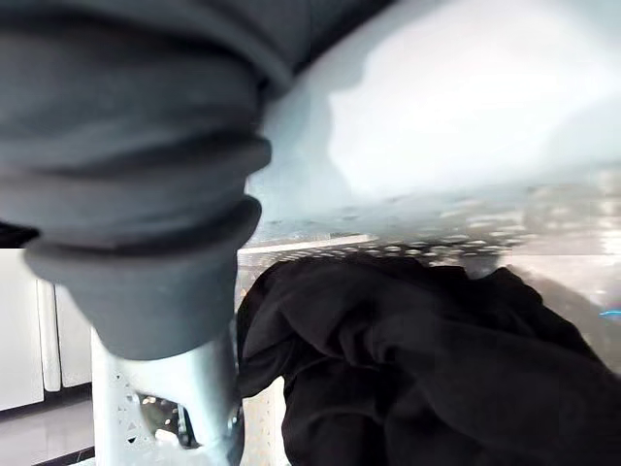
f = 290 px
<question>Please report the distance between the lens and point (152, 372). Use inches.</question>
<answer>2.5 inches</answer>
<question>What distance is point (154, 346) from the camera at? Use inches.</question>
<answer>2.4 inches</answer>
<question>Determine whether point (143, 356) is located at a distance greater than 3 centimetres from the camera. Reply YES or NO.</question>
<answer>YES</answer>
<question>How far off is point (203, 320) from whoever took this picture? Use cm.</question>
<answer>6.3 centimetres</answer>
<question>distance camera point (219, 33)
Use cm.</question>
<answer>4.0 centimetres</answer>
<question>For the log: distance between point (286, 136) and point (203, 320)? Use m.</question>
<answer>0.046 metres</answer>
